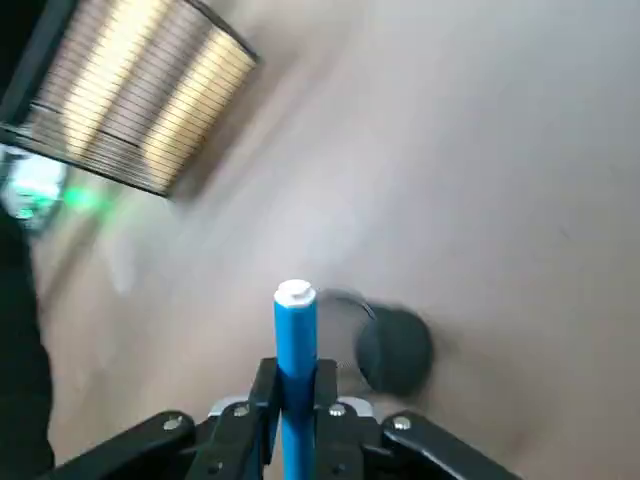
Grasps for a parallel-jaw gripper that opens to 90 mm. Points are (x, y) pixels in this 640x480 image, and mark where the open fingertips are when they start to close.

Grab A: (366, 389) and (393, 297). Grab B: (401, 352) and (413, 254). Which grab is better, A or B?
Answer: A

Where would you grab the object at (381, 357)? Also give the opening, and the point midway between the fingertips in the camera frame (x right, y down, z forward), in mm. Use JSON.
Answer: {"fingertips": [[386, 300], [389, 401]], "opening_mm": 90, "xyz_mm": [61, 100, 356]}

